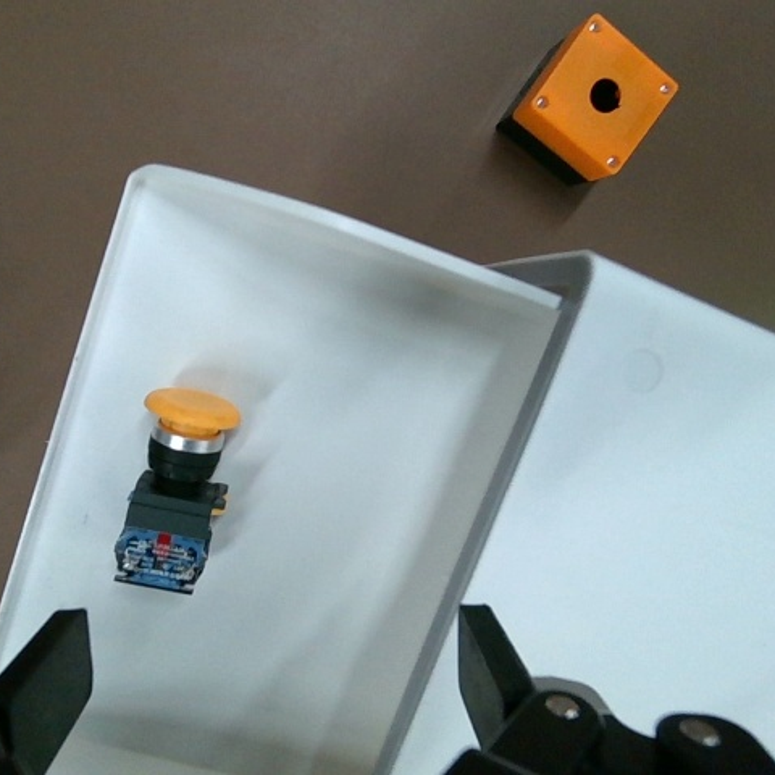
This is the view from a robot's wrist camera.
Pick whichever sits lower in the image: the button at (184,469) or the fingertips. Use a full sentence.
In the image, the fingertips appear lower than the button at (184,469).
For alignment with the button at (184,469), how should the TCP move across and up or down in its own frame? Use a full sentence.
The gripper is lined up with the button at (184,469) once it moves 3.9 centimetres to the left and 2.0 centimetres up.
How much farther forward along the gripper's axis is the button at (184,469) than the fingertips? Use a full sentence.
Depth-wise, along the approach, the button at (184,469) lies in front of the fingers by 8.2 centimetres.
